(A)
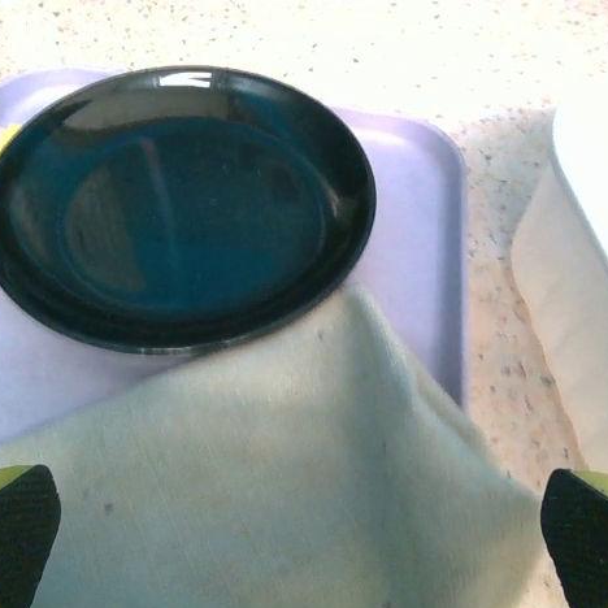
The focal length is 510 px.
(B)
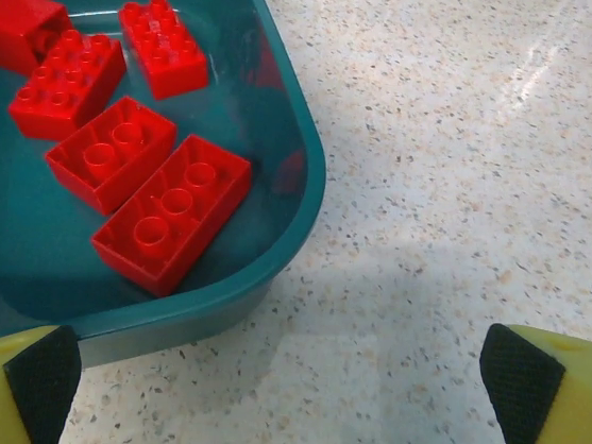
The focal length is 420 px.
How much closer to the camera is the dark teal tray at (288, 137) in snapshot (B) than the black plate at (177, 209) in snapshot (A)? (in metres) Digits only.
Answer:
0.060
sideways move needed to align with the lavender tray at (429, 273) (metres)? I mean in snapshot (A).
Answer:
right 0.051
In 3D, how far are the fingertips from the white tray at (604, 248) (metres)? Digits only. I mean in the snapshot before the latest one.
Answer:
0.103
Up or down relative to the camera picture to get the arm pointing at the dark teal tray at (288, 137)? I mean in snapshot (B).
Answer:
up
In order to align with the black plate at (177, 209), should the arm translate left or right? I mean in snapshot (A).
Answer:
left
